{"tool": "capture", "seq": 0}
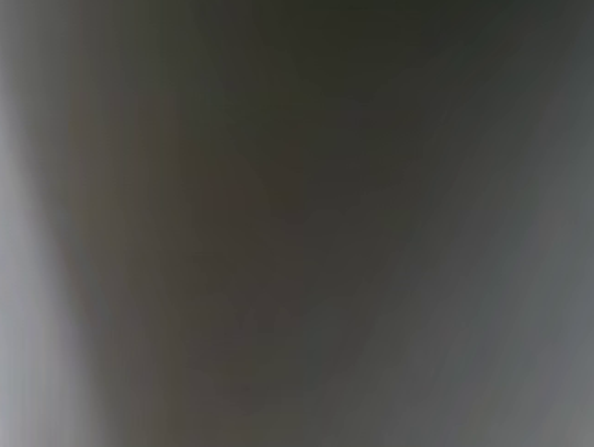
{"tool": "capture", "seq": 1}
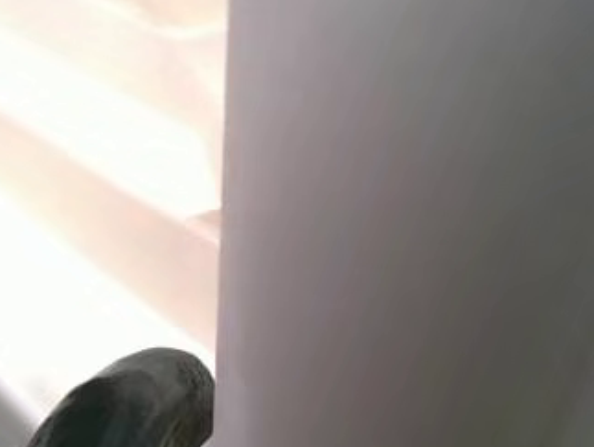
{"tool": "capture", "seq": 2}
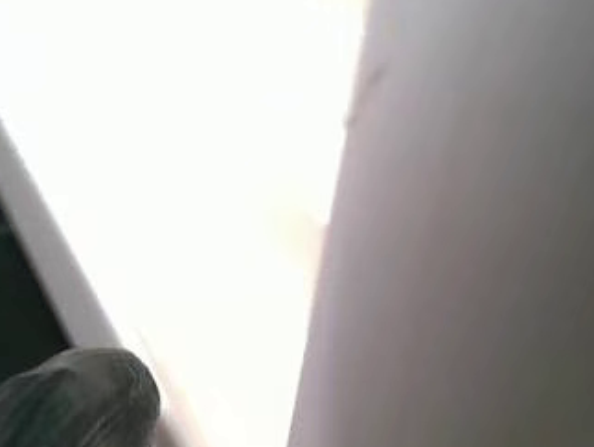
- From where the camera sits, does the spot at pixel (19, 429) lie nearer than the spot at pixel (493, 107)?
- yep
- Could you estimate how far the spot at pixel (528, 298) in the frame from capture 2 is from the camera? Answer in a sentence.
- The z-distance from the camera to the spot at pixel (528, 298) in the frame from capture 2 is 8.9 centimeters.
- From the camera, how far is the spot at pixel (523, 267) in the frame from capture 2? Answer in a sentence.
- Measured from the camera, the spot at pixel (523, 267) in the frame from capture 2 is 9.0 centimeters away.
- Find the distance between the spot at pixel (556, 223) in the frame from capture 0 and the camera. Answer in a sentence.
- The spot at pixel (556, 223) in the frame from capture 0 has a depth from the camera of 7.5 centimeters.
